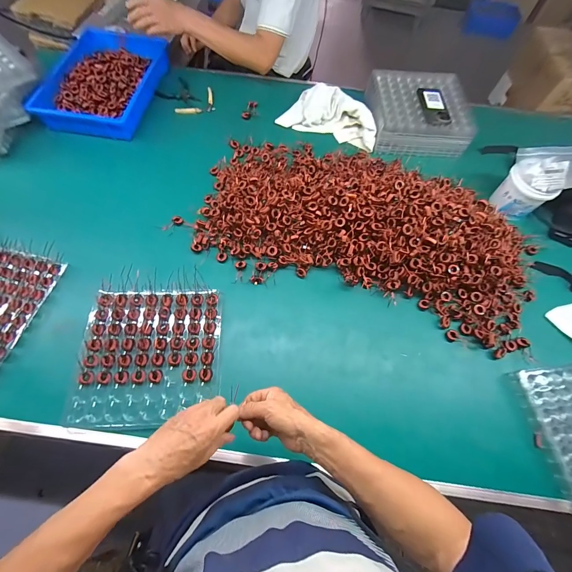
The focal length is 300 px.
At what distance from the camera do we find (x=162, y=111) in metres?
0.966

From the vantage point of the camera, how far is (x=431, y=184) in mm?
792

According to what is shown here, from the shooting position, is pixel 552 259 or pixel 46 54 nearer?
pixel 552 259

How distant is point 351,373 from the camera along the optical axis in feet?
2.119

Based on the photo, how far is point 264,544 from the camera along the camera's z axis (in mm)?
300

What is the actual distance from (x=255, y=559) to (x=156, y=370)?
0.412 meters

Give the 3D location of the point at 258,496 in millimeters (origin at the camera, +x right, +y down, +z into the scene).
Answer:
(-39, 296, 416)

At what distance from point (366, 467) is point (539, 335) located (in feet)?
1.939

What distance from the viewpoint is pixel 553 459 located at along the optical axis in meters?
0.569

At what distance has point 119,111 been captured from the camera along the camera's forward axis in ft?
3.021

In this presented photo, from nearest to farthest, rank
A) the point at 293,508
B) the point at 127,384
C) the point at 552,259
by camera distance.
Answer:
the point at 293,508 → the point at 127,384 → the point at 552,259

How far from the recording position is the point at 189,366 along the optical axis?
615mm

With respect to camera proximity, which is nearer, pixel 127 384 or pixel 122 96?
pixel 127 384

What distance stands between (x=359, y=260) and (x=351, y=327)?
159 mm

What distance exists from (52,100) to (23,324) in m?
0.728

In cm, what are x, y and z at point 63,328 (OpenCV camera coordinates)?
(-53.3, 10.1, 71.0)

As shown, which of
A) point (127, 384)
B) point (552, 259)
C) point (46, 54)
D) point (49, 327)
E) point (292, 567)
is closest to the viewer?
point (292, 567)

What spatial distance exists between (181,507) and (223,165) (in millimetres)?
808

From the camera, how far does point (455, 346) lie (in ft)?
2.207

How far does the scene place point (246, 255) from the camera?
0.736 m

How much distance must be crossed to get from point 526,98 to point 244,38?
115.8 cm

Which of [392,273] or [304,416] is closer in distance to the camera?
[304,416]

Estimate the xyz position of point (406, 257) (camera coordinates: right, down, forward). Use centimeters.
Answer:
(27.7, -6.5, 68.3)
